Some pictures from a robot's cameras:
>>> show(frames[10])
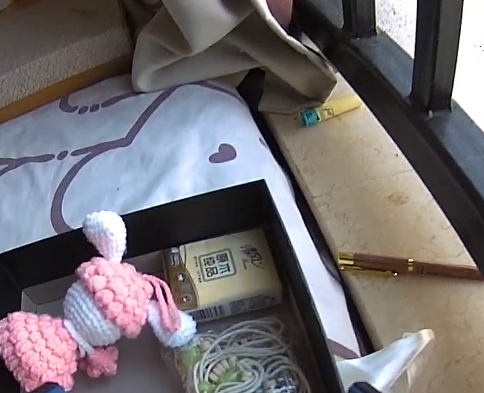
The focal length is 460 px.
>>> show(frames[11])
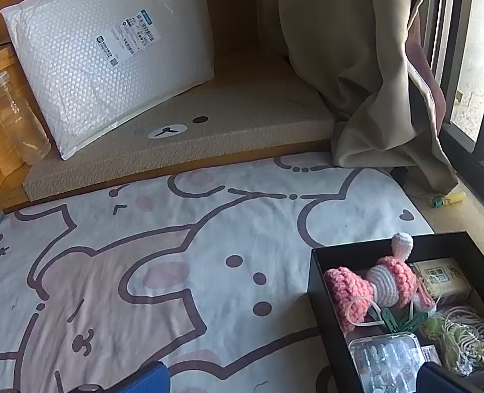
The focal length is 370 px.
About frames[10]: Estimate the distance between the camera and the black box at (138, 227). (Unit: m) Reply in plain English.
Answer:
Seen from the camera, the black box at (138, 227) lies at a depth of 0.310 meters.
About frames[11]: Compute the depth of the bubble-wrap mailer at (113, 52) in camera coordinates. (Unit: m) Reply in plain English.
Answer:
From the lens, the bubble-wrap mailer at (113, 52) is about 0.649 meters away.
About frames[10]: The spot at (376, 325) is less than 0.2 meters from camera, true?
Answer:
No
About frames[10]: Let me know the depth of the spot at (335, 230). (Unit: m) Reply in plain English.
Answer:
Seen from the camera, the spot at (335, 230) lies at a depth of 0.421 meters.
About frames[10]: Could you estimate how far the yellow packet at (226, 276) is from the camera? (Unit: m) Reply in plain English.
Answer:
The yellow packet at (226, 276) appears at a camera distance of 0.307 meters.
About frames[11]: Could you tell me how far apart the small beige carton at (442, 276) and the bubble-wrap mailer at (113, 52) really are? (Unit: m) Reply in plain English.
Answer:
The small beige carton at (442, 276) and the bubble-wrap mailer at (113, 52) are 0.657 meters apart.
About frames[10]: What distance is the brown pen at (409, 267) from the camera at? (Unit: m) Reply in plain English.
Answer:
From the lens, the brown pen at (409, 267) is about 0.374 meters away.
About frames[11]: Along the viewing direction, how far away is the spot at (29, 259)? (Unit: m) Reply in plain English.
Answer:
The image puts the spot at (29, 259) at a depth of 0.520 meters.
